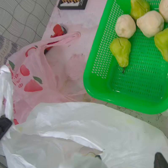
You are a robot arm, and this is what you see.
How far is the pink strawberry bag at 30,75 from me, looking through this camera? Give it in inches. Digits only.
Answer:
21.1
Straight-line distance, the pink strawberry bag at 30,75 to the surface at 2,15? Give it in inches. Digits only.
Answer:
11.7
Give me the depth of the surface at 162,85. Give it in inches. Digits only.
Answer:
14.9
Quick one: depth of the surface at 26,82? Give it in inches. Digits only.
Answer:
20.9
